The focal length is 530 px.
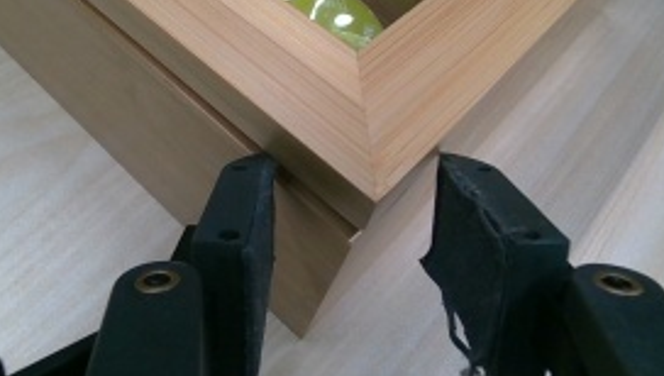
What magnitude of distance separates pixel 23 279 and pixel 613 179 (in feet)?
0.713

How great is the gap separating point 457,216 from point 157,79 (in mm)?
62

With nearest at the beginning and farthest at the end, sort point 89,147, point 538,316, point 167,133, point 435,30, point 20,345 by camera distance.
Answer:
point 538,316 → point 435,30 → point 167,133 → point 20,345 → point 89,147

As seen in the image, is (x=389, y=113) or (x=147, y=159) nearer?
(x=389, y=113)

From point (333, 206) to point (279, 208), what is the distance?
1.6 centimetres

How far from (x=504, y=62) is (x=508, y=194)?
2.7cm

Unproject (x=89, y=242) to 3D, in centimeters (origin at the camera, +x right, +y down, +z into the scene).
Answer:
(-7.8, 1.8, 16.7)

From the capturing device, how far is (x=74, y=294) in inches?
6.23

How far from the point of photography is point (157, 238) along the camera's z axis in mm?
171

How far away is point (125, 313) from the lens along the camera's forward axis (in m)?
0.062

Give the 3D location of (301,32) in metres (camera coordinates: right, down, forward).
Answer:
(-0.005, -0.027, 0.090)

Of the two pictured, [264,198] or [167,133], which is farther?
[167,133]

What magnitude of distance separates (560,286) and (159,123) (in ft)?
0.301

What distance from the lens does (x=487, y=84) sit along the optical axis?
0.304 feet

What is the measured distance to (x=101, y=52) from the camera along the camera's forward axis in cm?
12.1

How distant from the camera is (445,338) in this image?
172 millimetres

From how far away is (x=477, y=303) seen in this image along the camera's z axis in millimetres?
82

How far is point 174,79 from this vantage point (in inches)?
3.87

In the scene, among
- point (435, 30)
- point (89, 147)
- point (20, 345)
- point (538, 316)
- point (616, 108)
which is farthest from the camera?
point (616, 108)

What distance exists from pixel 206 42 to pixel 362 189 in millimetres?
36

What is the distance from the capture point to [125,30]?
99mm

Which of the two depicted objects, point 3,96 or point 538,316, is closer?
point 538,316

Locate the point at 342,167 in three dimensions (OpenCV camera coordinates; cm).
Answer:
(0.2, -0.3, 8.1)
